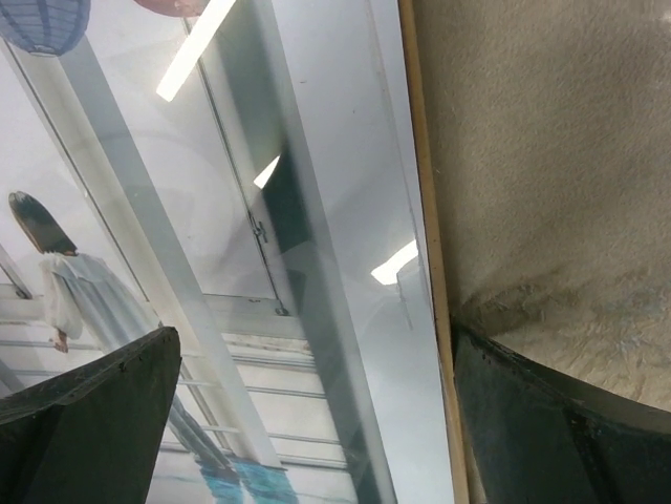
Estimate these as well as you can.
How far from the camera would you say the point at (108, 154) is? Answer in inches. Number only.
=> 5.5
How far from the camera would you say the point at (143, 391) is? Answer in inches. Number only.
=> 4.4
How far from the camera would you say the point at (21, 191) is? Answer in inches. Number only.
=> 6.4
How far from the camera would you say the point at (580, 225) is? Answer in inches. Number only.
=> 4.6
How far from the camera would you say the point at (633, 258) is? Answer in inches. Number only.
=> 4.6
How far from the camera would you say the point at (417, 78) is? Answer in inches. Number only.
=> 4.1
